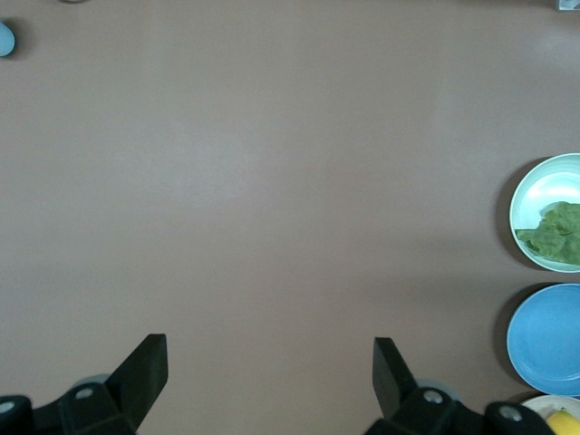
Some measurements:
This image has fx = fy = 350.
Estimate the camera's range to the surface at 374,249. Use mm. Roughly is fine. Answer in JSON. -> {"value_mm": 623}
what is distance between the surface at 33,286 and the surface at 374,249
Use mm. Roughly is fine. Answer in JSON. -> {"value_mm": 647}
What's the camera's distance to the surface at 207,188 (mm)? Roughly is fine. Answer in JSON. -> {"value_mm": 635}
